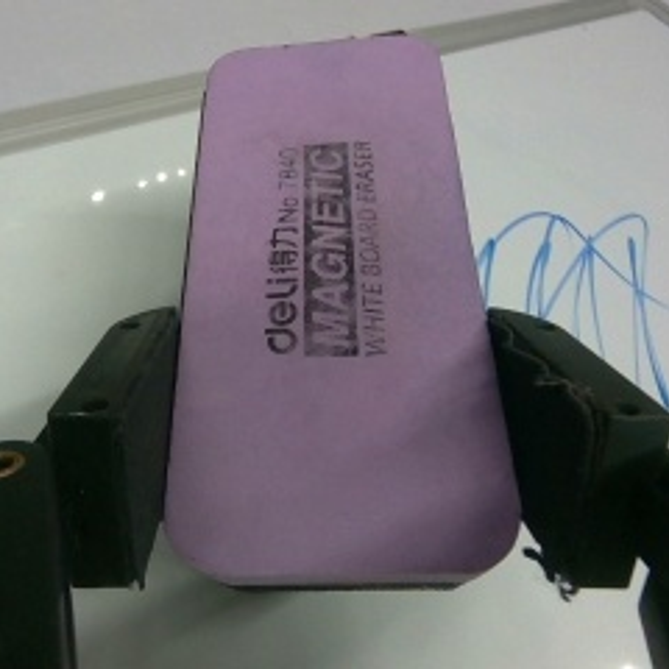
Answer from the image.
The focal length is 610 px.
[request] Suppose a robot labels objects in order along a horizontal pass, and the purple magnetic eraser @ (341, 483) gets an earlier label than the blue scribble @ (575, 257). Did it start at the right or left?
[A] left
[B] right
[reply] A
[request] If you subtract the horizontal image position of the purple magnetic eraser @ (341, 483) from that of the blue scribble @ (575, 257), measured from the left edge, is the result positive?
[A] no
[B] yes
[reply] B
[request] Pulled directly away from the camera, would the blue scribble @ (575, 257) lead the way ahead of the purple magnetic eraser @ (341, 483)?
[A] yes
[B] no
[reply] A
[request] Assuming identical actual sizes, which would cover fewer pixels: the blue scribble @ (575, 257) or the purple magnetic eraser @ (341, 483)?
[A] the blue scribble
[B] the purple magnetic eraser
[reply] A
